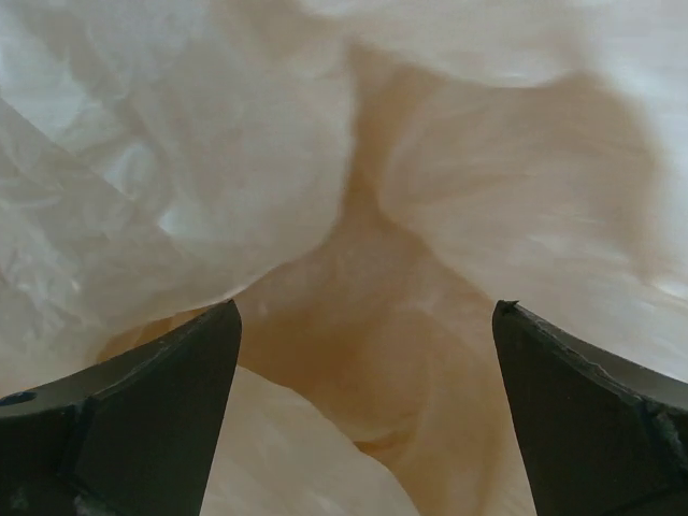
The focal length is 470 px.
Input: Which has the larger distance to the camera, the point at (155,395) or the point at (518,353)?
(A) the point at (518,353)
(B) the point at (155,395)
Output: (A) the point at (518,353)
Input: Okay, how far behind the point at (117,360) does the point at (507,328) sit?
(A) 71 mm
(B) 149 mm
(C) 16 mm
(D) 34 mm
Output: (D) 34 mm
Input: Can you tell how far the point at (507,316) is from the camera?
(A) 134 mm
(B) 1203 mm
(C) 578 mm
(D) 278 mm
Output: (A) 134 mm
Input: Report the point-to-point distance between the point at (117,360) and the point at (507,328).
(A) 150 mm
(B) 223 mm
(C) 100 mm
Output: (C) 100 mm
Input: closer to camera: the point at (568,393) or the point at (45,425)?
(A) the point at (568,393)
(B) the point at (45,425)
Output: (B) the point at (45,425)
